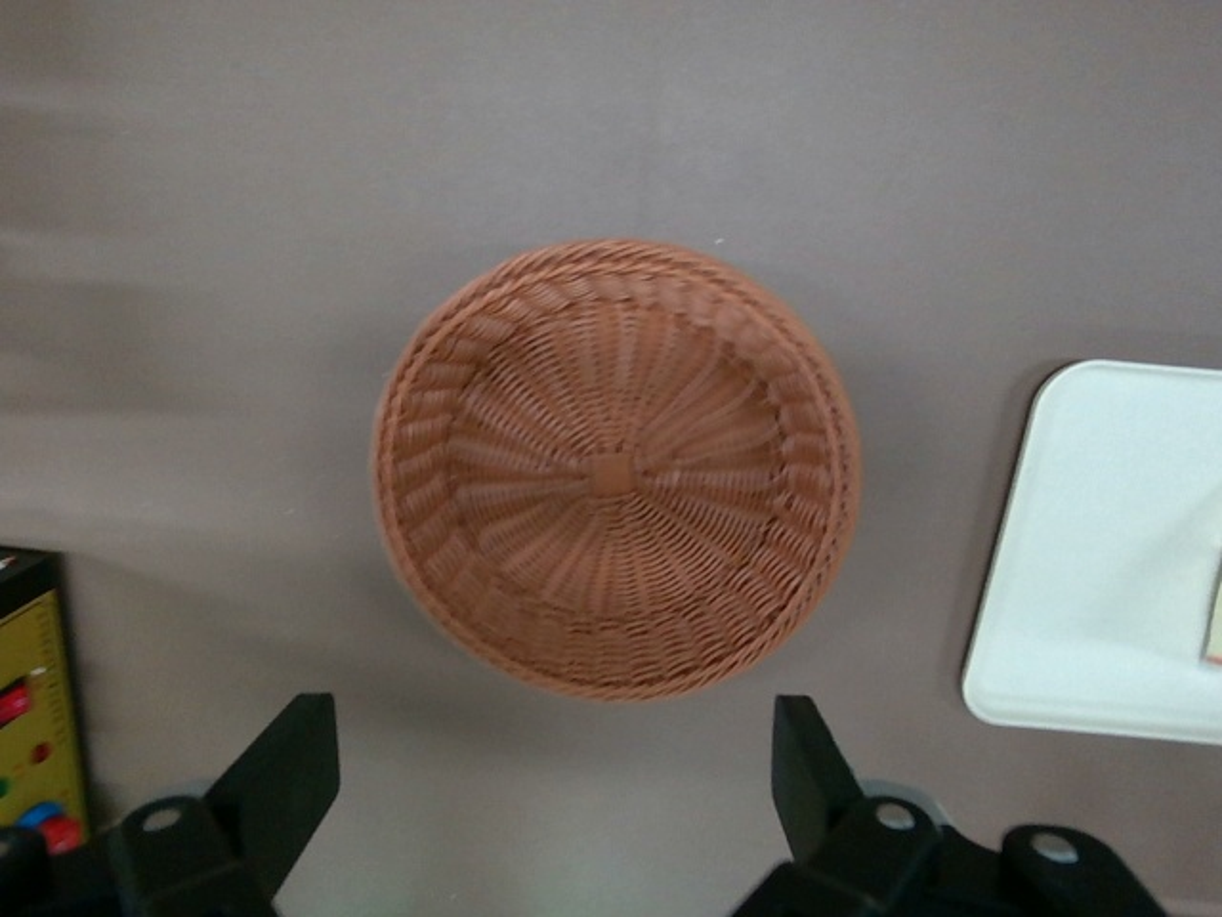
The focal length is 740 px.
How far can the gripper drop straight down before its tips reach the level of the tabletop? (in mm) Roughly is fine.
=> 337 mm
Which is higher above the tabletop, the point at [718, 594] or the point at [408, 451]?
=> the point at [408, 451]
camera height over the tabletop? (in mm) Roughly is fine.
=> 477 mm
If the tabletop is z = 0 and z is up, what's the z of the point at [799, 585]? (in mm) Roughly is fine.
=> 48 mm
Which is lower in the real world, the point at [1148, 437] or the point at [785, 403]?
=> the point at [1148, 437]
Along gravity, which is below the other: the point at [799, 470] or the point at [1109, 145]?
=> the point at [1109, 145]
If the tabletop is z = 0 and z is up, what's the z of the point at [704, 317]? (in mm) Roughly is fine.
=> 26 mm
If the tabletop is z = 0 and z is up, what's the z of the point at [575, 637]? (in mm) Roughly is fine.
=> 24 mm
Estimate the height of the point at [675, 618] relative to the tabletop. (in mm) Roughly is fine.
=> 17 mm
